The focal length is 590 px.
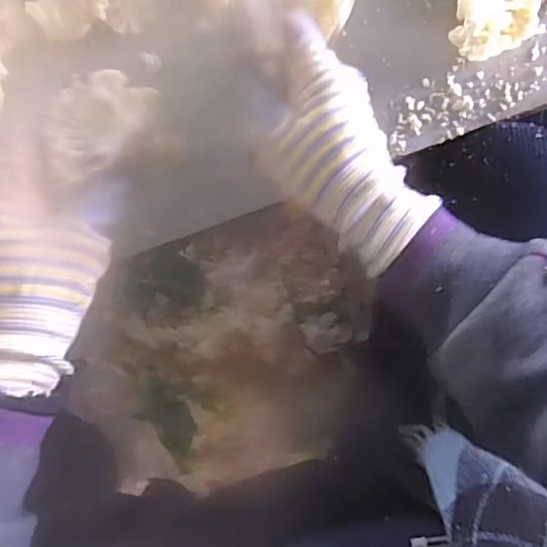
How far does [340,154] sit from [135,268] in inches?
14.11

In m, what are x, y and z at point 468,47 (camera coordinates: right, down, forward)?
(0.123, -0.143, 0.351)

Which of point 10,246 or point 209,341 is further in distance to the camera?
point 209,341

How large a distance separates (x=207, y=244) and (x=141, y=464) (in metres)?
0.217

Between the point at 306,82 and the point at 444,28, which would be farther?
the point at 444,28

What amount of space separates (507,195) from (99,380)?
0.435 m

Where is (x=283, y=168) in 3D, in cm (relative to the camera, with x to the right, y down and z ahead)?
(0.5, -5.3, 29.5)

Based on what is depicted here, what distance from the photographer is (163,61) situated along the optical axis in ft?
1.193

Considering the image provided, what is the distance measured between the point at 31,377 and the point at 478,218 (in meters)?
0.252

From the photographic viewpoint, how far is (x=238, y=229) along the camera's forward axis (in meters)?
0.609

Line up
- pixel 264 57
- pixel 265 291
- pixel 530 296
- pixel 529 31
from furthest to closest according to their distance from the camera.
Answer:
pixel 265 291
pixel 529 31
pixel 264 57
pixel 530 296

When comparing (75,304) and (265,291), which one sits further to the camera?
(265,291)

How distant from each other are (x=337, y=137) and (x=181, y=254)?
1.126 feet

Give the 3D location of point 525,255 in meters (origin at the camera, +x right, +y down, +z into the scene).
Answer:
(0.121, -0.008, 0.273)

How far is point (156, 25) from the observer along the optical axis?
363 mm

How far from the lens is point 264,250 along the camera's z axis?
0.599 m

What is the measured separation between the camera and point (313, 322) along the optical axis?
0.580 metres

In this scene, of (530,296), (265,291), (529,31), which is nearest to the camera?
(530,296)

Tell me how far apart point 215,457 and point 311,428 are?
0.099 meters

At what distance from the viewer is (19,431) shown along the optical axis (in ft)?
0.919

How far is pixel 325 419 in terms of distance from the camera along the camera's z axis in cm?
59.5

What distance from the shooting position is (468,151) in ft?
1.173

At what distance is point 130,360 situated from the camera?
0.628 metres
